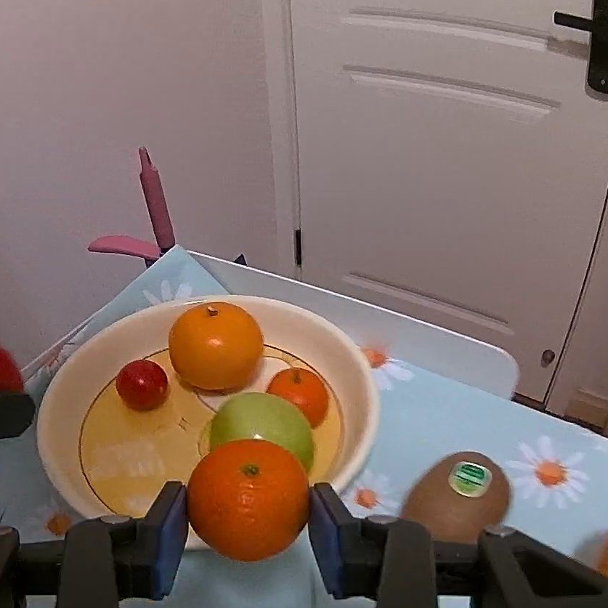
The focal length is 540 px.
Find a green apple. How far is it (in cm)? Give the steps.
Position in the image: (266, 416)
Edge pixels: (215, 414), (313, 439)
Apparent span = √((313 − 215)² + (439 − 414)²) = 101 px
Real span ≈ 5.1 cm
Depth = focal length × real span / apparent span = 540 × 5.1 / 101 = 27.3 cm
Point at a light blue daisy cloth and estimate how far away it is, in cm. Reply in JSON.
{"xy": [577, 482], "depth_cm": 27.5}
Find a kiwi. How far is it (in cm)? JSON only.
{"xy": [452, 498], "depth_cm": 24.5}
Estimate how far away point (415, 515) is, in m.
0.252
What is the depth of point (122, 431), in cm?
33.4
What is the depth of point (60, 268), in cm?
90.7
